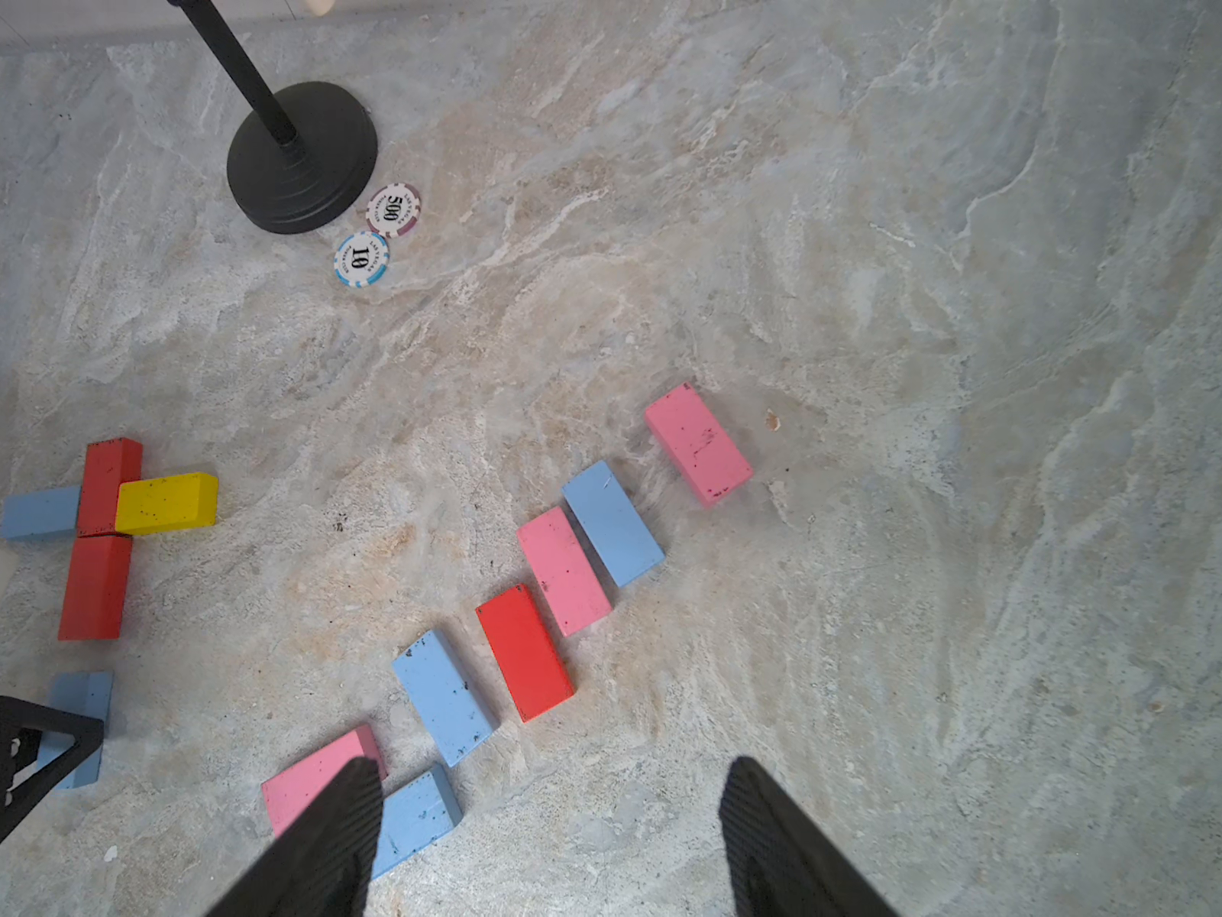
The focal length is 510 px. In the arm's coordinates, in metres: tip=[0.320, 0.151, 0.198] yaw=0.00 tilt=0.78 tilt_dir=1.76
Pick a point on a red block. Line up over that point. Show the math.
Red block: at (530, 663)
Spot straight below the gripper: (615, 695)
Gap right in the picture ~ -0.043 m
Gap up in the picture ~ 0.014 m
Picture right, in the arm's axes = (cos(yaw), sin(yaw)) = (cos(0.00), sin(0.00)) = (1.000, 0.000)
Picture up, in the arm's axes = (-sin(yaw), cos(yaw)) = (0.000, 1.000)
Move = gap right * picture right + gap up * picture up = -0.043 * (1.000, 0.000) + 0.014 * (0.000, 1.000) = (-0.043, 0.014) m
Target = tip + move = (0.320, 0.151) + (-0.043, 0.014) = (0.277, 0.165) m
Length of the move = sqrt((-0.043)**2 + 0.014**2) = 0.045 m
Lined up already (within 0.02 m)? 0.045 >= 0.02, so no
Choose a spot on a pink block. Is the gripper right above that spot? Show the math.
Pink block: at (576, 597)
Spot straight below the gripper: (615, 695)
Gap right in the picture ~ -0.018 m
Gap up in the picture ~ 0.045 m
Picture right, in the arm's axes = (cos(yaw), sin(yaw)) = (cos(0.00), sin(0.00)) = (1.000, 0.000)
Picture up, in the arm's axes = (-sin(yaw), cos(yaw)) = (0.000, 1.000)
Move = gap right * picture right + gap up * picture up = -0.018 * (1.000, 0.000) + 0.045 * (0.000, 1.000) = (-0.018, 0.045) m
Target = tip + move = (0.320, 0.151) + (-0.018, 0.045) = (0.302, 0.196) m
Length of the move = sqrt((-0.018)**2 + 0.045**2) = 0.048 m
Lined up (within 0.02 m)? 0.048 >= 0.02, so no
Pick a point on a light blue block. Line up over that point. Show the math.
Light blue block: at (622, 539)
Spot straight below the gripper: (615, 695)
Gap right in the picture ~ 0.007 m
Gap up in the picture ~ 0.073 m
Picture right, in the arm's axes = (cos(yaw), sin(yaw)) = (cos(0.00), sin(0.00)) = (1.000, 0.000)
Picture up, in the arm's axes = (-sin(yaw), cos(yaw)) = (0.000, 1.000)
Move = gap right * picture right + gap up * picture up = 0.007 * (1.000, 0.000) + 0.073 * (0.000, 1.000) = (0.007, 0.073) m
Target = tip + move = (0.320, 0.151) + (0.007, 0.073) = (0.327, 0.224) m
Length of the move = sqrt(0.007**2 + 0.073**2) = 0.073 m
Lined up already (within 0.02 m)? 0.073 >= 0.02, so no
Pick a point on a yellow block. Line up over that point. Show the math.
Yellow block: at (163, 504)
Spot straight below the gripper: (615, 695)
Gap right in the picture ~ -0.282 m
Gap up in the picture ~ 0.102 m
Picture right, in the arm's axes = (cos(yaw), sin(yaw)) = (cos(0.00), sin(0.00)) = (1.000, 0.000)
Picture up, in the arm's axes = (-sin(yaw), cos(yaw)) = (0.000, 1.000)
Move = gap right * picture right + gap up * picture up = -0.282 * (1.000, 0.000) + 0.102 * (0.000, 1.000) = (-0.282, 0.102) m
Target = tip + move = (0.320, 0.151) + (-0.282, 0.102) = (0.038, 0.253) m
Length of the move = sqrt((-0.282)**2 + 0.102**2) = 0.300 m
Lined up already (within 0.02 m)? 0.300 >= 0.02, so no
